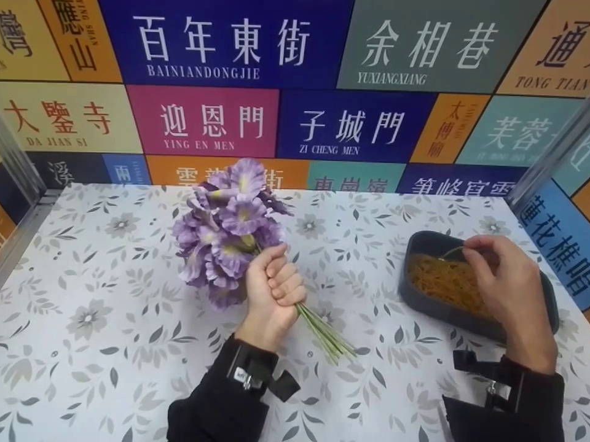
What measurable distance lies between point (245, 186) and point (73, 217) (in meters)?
0.491

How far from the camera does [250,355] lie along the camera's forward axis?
0.390 metres

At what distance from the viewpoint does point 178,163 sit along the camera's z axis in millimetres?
753

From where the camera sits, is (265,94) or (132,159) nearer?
(265,94)

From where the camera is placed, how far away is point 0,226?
0.665m

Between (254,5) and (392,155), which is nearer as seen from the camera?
(254,5)

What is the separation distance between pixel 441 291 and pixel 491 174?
37.0cm

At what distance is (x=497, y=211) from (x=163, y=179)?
0.817 m

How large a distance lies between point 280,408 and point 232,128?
539 millimetres

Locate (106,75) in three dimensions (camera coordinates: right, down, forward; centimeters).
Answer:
(-36.1, -28.1, 59.0)

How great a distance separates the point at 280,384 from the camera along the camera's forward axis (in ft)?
1.201

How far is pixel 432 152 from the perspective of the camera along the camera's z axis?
2.545ft

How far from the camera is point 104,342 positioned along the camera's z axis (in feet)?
1.681

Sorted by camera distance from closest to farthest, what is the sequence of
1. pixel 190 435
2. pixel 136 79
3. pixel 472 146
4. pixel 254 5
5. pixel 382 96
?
1. pixel 190 435
2. pixel 254 5
3. pixel 136 79
4. pixel 382 96
5. pixel 472 146

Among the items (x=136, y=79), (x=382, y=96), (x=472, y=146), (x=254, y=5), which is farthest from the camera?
(x=472, y=146)

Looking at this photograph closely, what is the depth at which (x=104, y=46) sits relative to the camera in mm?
552

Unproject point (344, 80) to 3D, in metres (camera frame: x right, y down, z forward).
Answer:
(0.094, -0.268, 0.640)

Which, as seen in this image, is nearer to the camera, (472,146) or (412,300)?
(412,300)

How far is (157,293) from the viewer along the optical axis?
23.02 inches

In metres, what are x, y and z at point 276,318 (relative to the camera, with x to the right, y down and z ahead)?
(-0.024, 0.124, 0.411)

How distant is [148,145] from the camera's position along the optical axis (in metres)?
0.709

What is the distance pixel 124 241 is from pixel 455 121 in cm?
74.2

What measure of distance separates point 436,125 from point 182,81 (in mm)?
531
